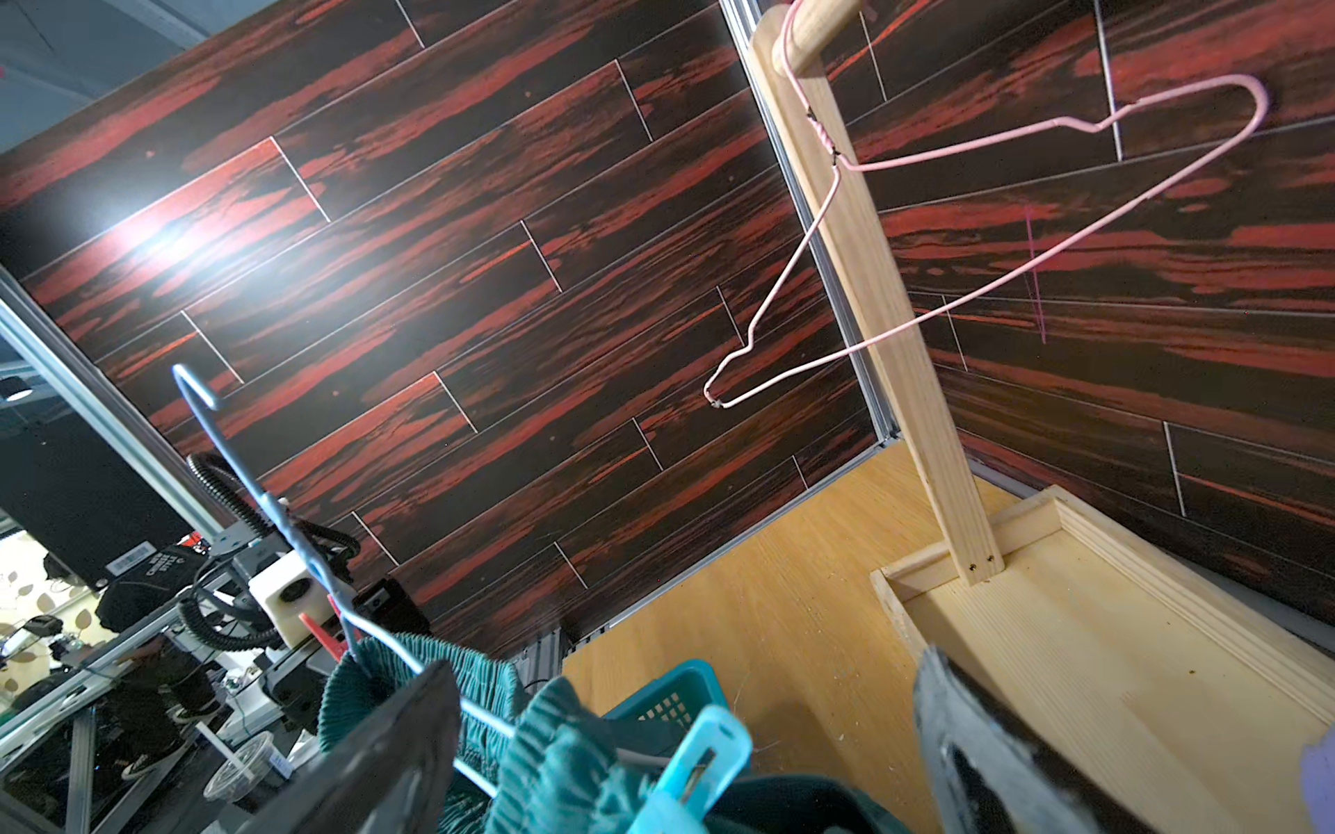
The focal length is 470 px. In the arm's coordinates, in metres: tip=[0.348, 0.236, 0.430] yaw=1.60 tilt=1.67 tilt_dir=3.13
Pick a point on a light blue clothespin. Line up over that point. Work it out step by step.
Light blue clothespin: pixel (697, 764)
Where the gripper would land: below the picture
Error right in the picture ≈ -0.013 m
Error up in the picture ≈ 0.010 m
Picture right, in the arm's axes = (cos(yaw), sin(yaw)) = (cos(1.60), sin(1.60)) = (-0.029, 1.000)
Picture up, in the arm's axes = (-sin(yaw), cos(yaw)) = (-1.000, -0.029)
Move = error right * picture right + error up * picture up = -0.013 * (-0.029, 1.000) + 0.010 * (-1.000, -0.029) = (-0.010, -0.013) m
Target = tip + move = (0.348, 0.236) + (-0.010, -0.013) = (0.338, 0.223) m
Length of the move = sqrt((-0.010)^2 + (-0.013)^2) = 0.016 m
Lined up to begin with (within 0.02 m)? 0.016 < 0.02, so yes
